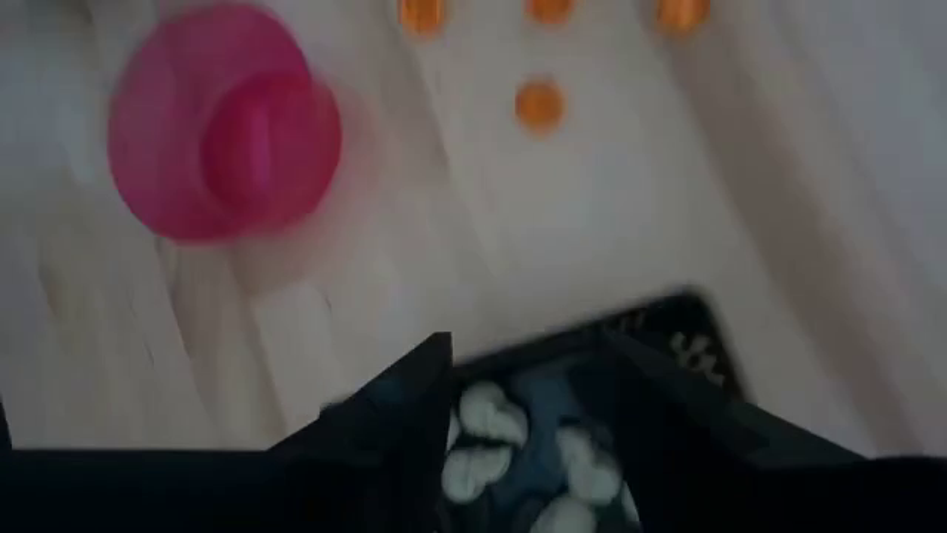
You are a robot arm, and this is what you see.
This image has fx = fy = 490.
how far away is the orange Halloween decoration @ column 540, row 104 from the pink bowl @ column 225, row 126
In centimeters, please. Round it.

18 centimeters

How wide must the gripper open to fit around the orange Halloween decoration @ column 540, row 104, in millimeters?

I'd say 23 millimeters.

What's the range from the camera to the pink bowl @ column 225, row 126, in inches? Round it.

Its depth is about 11 inches.

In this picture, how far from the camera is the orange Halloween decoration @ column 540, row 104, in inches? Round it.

I'd estimate 9 inches.

